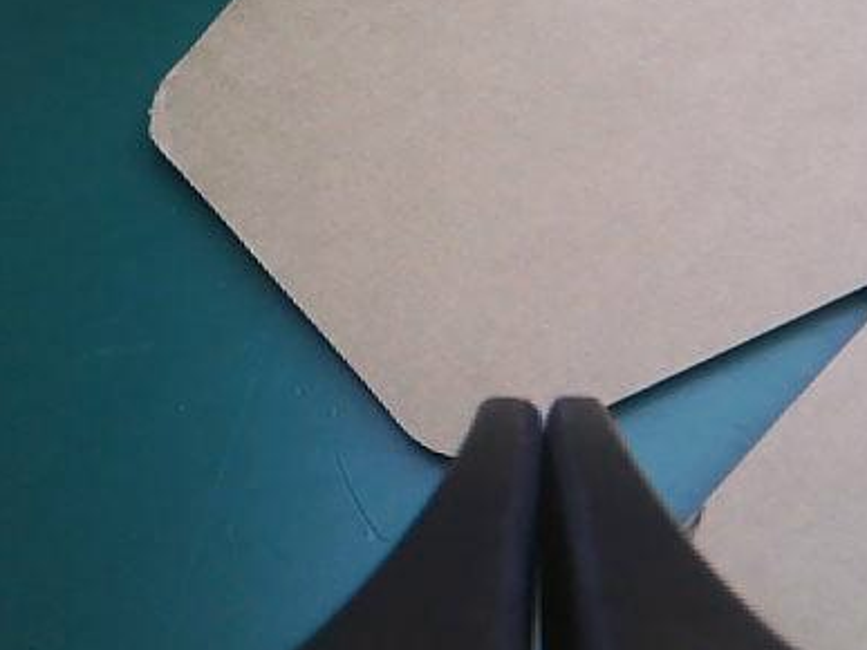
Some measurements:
1. In the left-right direction, how far is the notch at (798, 339) from the fingers? Round it.
6 cm right
2. Along the tool's pointing axis, how far past the tip is the notch at (798, 339)? Round it.
11 cm
